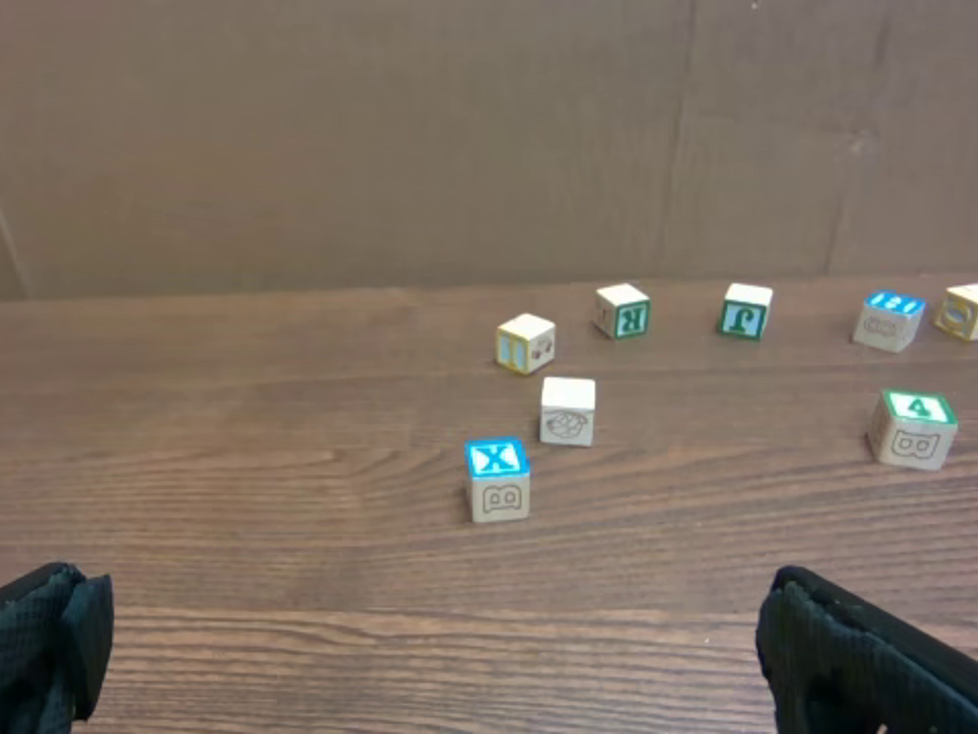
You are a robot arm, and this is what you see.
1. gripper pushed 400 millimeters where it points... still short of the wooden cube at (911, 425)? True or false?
false
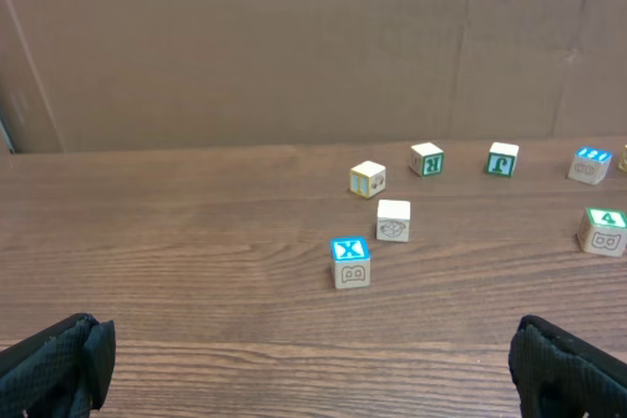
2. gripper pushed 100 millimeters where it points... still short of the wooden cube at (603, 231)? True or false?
true
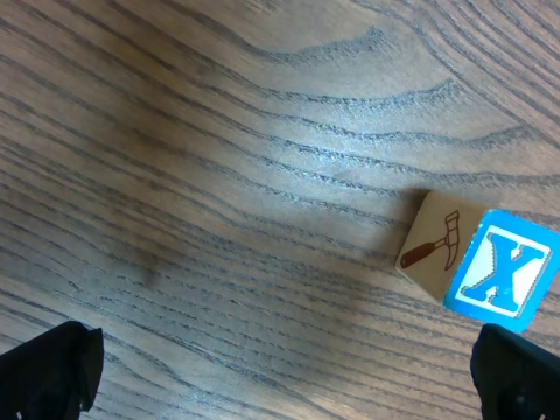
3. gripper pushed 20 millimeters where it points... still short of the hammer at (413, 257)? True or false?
true
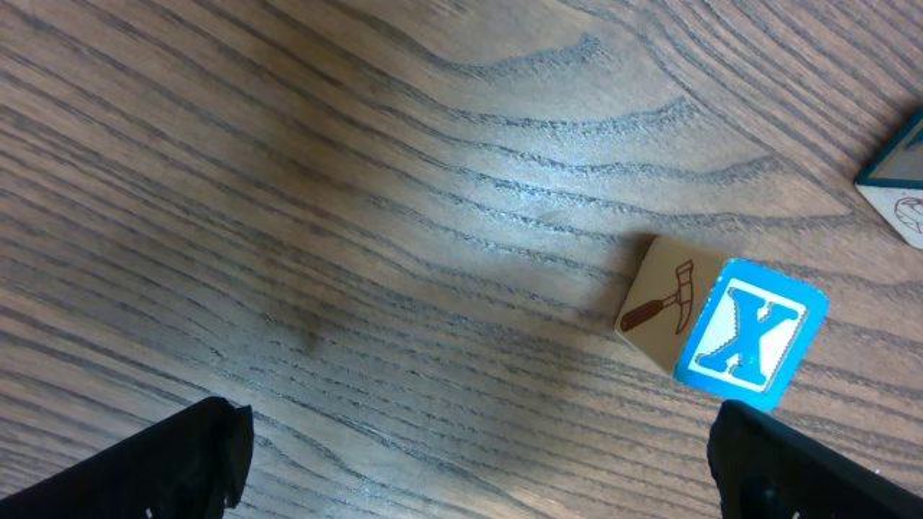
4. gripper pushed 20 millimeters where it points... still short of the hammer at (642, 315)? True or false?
true
